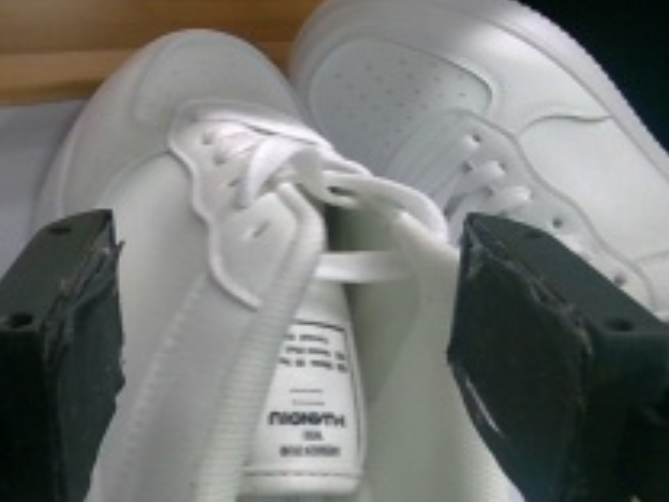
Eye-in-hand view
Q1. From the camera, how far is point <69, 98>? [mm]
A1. ~295mm.

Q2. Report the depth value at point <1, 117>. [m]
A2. ~0.268m.

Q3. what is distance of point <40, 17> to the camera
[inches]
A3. ~12.5in.

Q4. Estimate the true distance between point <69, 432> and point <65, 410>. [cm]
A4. ~0.4cm.

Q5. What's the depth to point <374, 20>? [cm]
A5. ~31.5cm.

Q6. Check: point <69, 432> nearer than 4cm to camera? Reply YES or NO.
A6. NO.

